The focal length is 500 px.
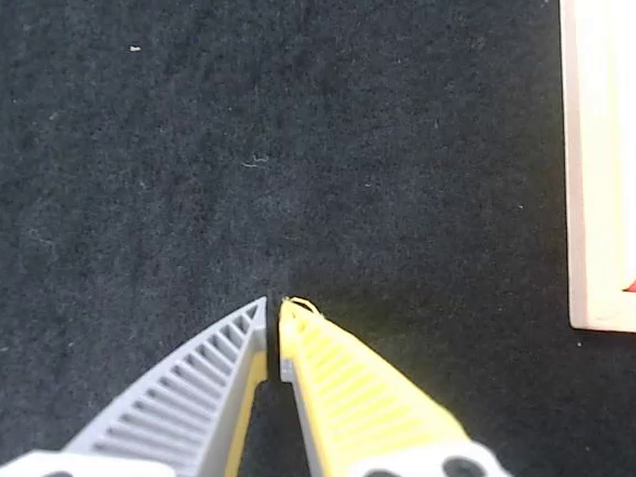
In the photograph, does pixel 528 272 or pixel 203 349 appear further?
pixel 528 272

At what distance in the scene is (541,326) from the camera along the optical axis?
141mm

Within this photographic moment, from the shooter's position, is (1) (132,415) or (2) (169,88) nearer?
(1) (132,415)

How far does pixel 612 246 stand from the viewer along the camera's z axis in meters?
0.143

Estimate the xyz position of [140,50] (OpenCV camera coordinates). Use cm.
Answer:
(-5.1, -5.4, 14.2)

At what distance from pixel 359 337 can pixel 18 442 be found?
0.308ft

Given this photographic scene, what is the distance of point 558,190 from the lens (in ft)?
0.474

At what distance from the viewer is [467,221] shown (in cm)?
14.2

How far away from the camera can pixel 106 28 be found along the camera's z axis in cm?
14.2

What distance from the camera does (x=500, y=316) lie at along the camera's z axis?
0.141 metres

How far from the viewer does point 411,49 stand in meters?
0.145

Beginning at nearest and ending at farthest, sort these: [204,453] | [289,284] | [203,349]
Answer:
[204,453]
[203,349]
[289,284]

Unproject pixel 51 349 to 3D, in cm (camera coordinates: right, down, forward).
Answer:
(-7.1, 3.0, 13.3)

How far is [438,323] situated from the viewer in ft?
0.457

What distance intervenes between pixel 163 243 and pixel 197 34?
61 millimetres

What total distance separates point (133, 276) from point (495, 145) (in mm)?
107

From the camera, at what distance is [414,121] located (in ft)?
0.470

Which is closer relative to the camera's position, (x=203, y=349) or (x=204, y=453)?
(x=204, y=453)

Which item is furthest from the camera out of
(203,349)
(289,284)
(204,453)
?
(289,284)

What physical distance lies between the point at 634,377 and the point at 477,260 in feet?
0.171

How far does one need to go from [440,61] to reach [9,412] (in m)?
0.152

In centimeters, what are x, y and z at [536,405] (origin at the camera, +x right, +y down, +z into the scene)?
(5.8, 4.5, 13.9)
